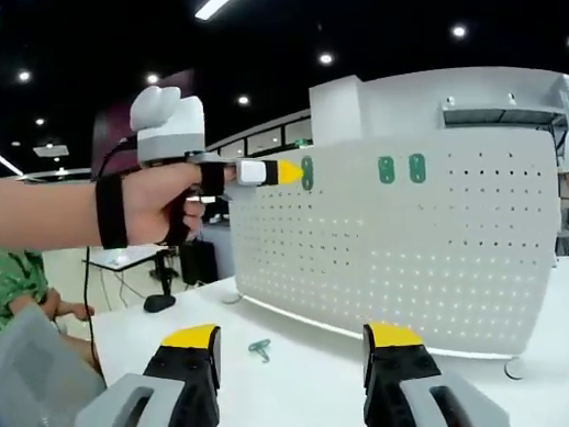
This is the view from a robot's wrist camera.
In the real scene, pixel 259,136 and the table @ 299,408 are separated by 15 ft, point to point.
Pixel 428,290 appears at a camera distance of 1 ft.
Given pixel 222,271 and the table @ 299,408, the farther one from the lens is pixel 222,271.
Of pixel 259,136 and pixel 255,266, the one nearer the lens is pixel 255,266.
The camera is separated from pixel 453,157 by 1 ft.
